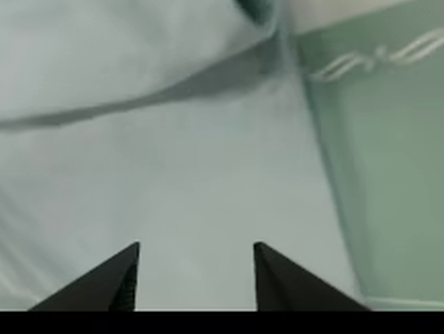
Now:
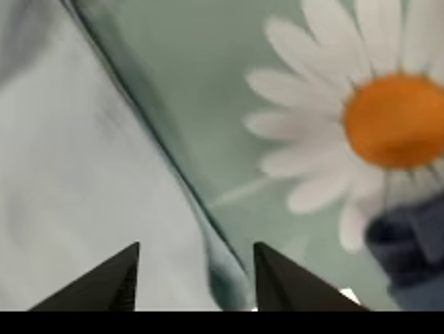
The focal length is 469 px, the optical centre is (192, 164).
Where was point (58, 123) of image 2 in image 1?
[194, 159]
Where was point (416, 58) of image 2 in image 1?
out of view
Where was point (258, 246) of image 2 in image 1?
on the gripper
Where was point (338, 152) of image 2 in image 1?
out of view
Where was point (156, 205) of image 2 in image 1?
hidden
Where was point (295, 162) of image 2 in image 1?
out of view
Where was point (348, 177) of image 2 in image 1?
out of view
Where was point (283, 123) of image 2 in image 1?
out of view
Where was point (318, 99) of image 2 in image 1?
out of view
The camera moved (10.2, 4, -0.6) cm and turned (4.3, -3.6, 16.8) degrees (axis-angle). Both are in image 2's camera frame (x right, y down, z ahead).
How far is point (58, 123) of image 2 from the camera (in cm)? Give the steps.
Match in image 1: (194, 159)
Lens distortion: small
With the camera's turn undone = (194, 159) rotated by (-4.3, 3.6, -16.8) degrees = (227, 189)
Disparity in x = 227 - 58 = 169 px
Pixels from centre = 227 - 192 = 35 px
Depth = (focal length × move right - pixels from centre × move ahead) / disparity = (469 × 10.2 - 35 × (-0.6)) / 169 = (4783.8 - (-21)) / 169 = 4804.8 / 169 = 28.4 cm
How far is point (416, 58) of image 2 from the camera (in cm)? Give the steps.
Match in image 1: out of view, so can't triangulate
Estimated depth ≈ 16.5 cm
